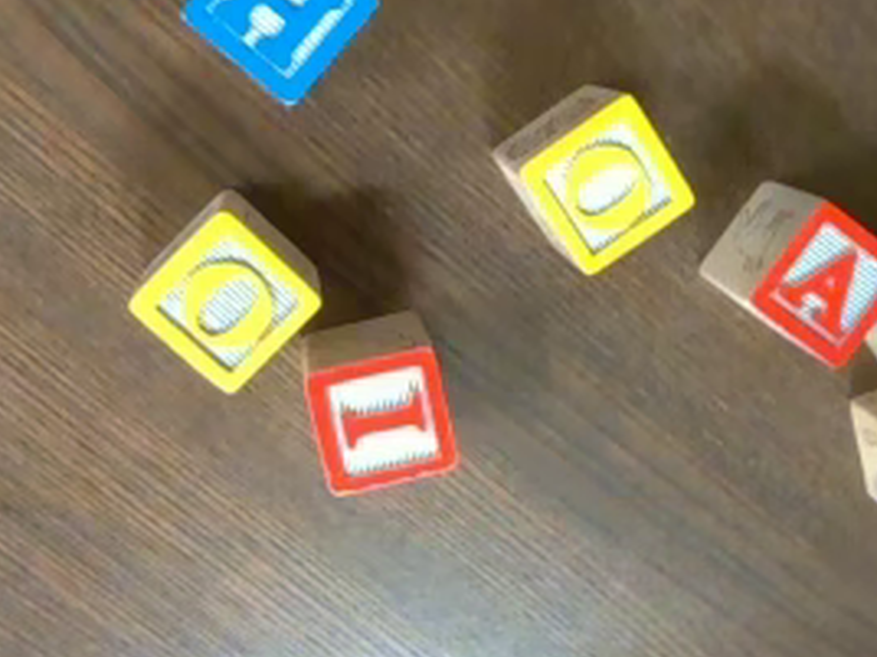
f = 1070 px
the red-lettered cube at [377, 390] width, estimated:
3 centimetres.
